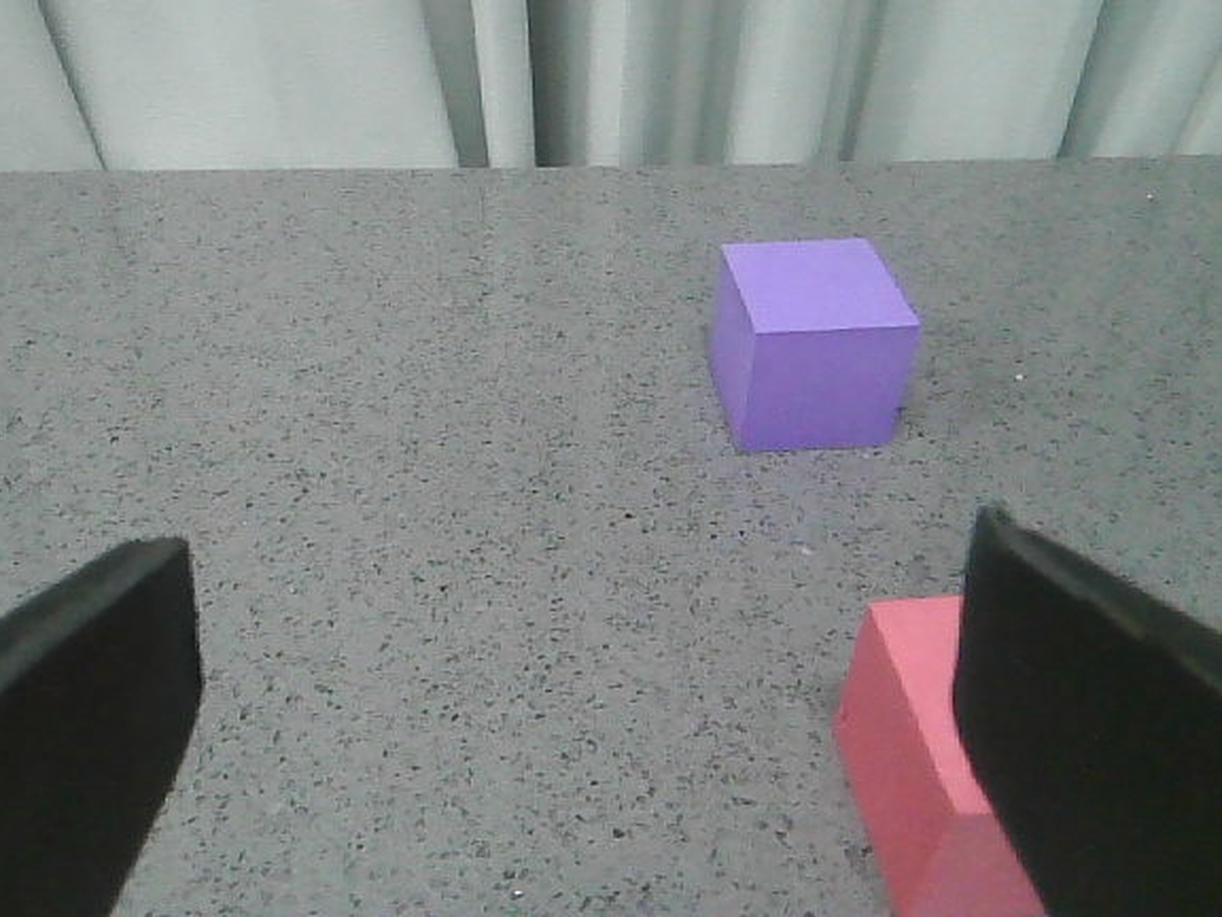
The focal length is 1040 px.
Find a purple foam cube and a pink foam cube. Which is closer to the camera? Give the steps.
Purple foam cube: at (815, 323), depth ≈ 37.7 cm
Pink foam cube: at (943, 852), depth ≈ 24.3 cm
Compare the depths: 24.3 < 37.7
Closer: pink foam cube
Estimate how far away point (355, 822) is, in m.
0.291
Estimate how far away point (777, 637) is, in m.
0.340
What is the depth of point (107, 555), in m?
0.087
